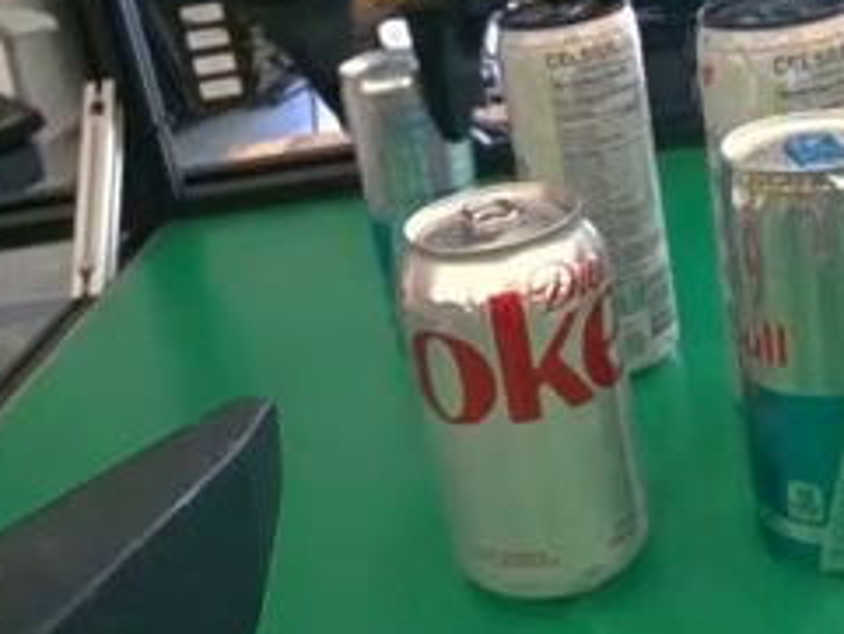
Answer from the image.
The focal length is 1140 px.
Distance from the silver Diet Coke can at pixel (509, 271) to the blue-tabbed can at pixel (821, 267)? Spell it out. three inches
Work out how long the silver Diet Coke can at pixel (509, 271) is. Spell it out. five inches
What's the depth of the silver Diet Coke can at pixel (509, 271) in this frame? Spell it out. thirteen inches
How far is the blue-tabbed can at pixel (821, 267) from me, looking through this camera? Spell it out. thirteen inches
